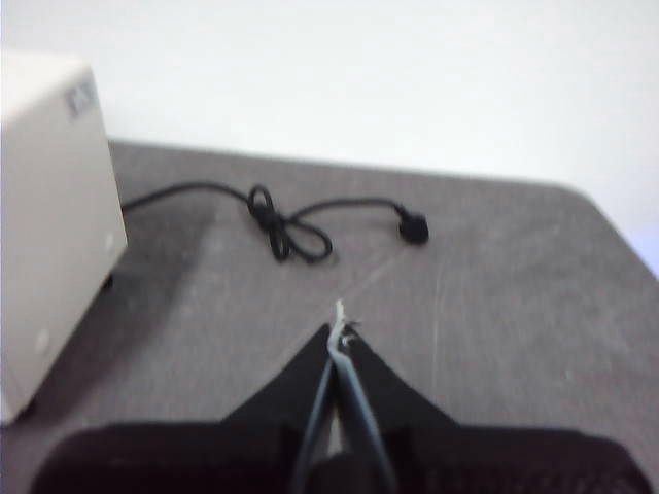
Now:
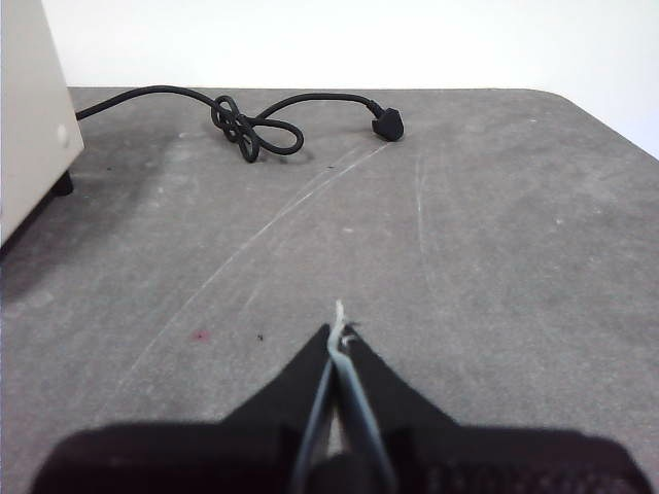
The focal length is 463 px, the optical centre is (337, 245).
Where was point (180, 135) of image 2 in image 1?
[216, 216]
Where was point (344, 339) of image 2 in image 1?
on the gripper
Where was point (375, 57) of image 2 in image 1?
[409, 141]
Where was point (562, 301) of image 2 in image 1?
hidden
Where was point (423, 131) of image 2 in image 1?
[447, 233]
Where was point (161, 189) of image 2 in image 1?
[194, 291]
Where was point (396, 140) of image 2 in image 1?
[421, 244]
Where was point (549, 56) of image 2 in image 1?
[580, 156]
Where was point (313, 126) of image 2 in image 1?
[342, 215]
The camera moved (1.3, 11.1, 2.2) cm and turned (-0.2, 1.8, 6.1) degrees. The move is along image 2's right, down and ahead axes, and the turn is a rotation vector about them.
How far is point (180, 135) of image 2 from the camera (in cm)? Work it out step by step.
In image 1: (216, 216)
Lens distortion: small
Corrected for the turn = (216, 216) rotated by (0.2, -1.8, -6.1) degrees = (198, 228)
Shift in y = 228 - 135 = 93 px
Pixels from centre = 228 - 245 = -17 px
Depth = (focal length * move down - pixels from centre * move ahead) / shift = (463 * 11.1 - (-17) * 2.2) / 93 = (5139.3 - (-37.4)) / 93 = 5176.7 / 93 = 55.7 cm
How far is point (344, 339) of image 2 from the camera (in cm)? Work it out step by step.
In image 1: it moves with the camera, so can't triangulate
Estimated depth ~ 11.6 cm
